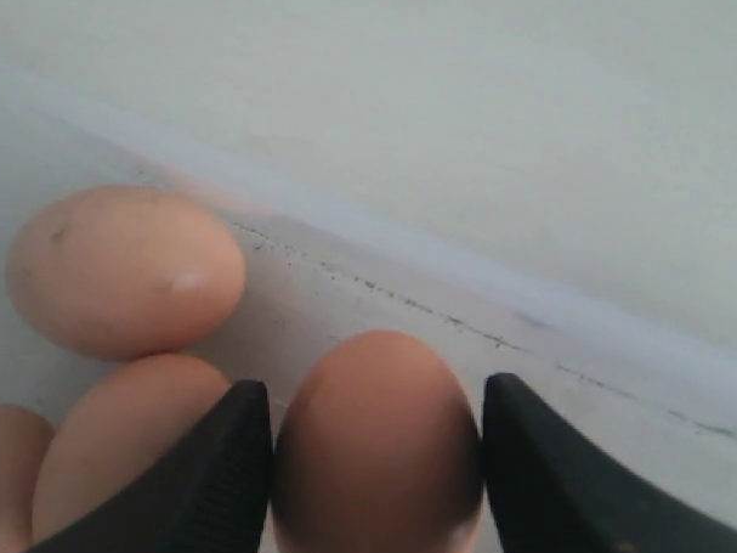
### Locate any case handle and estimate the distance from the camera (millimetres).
no case handle visible

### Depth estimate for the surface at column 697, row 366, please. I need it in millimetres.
about 146 millimeters

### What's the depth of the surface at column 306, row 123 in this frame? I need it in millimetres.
about 175 millimeters

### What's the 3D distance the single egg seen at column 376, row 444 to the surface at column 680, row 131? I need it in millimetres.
about 118 millimeters

